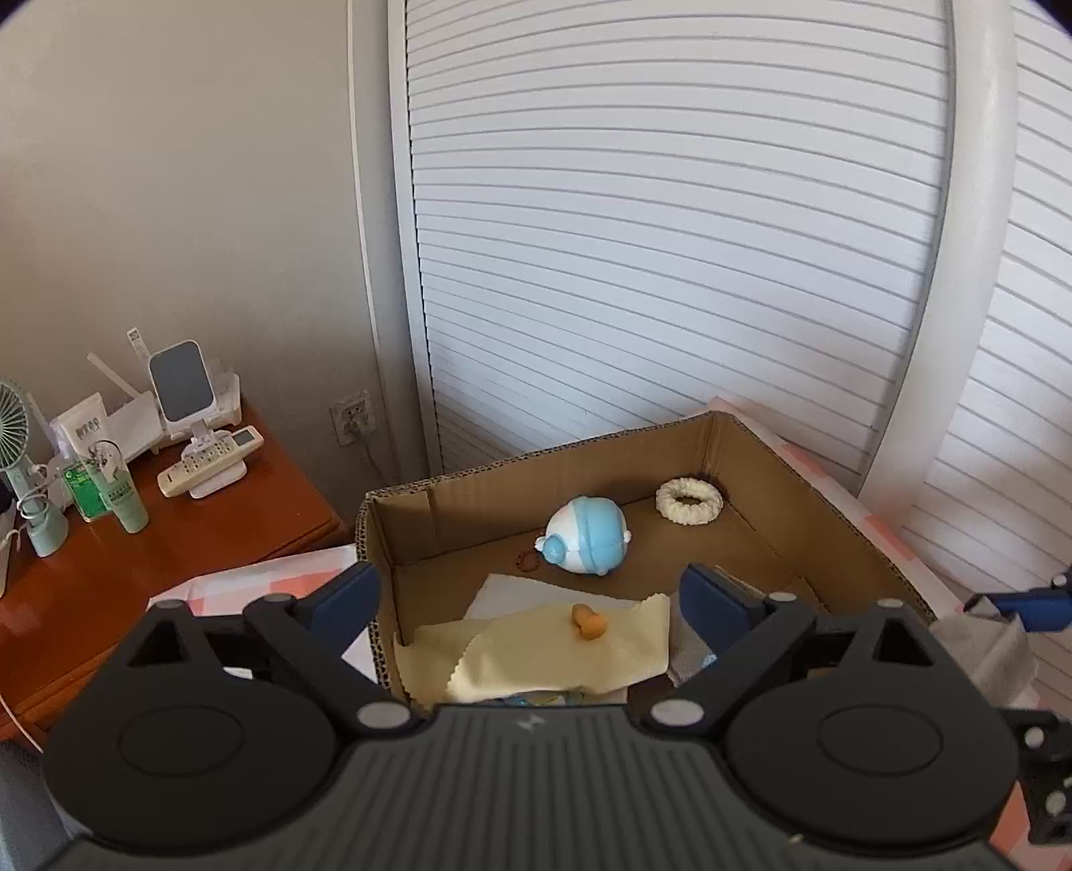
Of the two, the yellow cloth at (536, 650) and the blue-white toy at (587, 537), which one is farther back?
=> It's the blue-white toy.
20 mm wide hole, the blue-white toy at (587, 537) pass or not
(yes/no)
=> No
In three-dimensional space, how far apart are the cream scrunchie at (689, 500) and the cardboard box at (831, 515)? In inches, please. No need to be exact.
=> Roughly 4 in in a straight line.
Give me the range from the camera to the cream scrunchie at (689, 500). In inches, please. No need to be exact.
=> It's about 13 in away.
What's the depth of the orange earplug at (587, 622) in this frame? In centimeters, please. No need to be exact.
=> 23 cm, roughly.
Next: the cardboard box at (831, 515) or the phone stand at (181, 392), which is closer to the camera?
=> The nearer one is the cardboard box.
